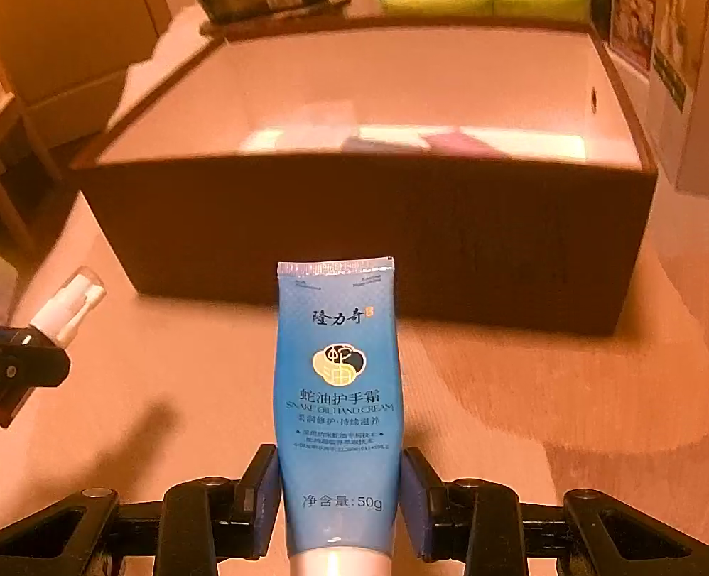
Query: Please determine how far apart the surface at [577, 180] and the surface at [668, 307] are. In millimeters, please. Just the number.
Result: 140
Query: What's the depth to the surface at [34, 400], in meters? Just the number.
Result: 0.328
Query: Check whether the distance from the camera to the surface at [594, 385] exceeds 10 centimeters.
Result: yes
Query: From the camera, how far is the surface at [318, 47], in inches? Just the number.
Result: 18.0
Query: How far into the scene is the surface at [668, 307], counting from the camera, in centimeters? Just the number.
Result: 30.4
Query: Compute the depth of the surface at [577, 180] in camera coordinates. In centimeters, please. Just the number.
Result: 22.9
